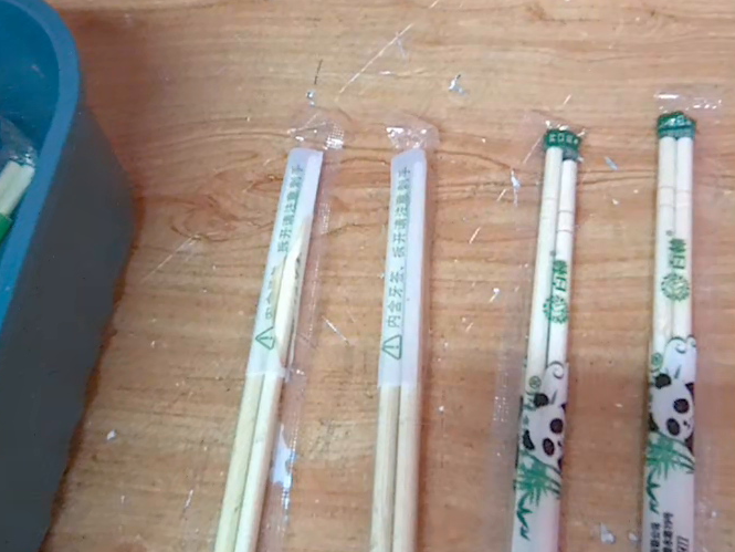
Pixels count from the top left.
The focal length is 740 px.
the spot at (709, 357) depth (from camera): 8.0in
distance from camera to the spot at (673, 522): 7.2in
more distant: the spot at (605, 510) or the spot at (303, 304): the spot at (303, 304)
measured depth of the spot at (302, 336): 8.8in
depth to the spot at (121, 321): 9.3in
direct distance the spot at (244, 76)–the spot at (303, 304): 3.6in
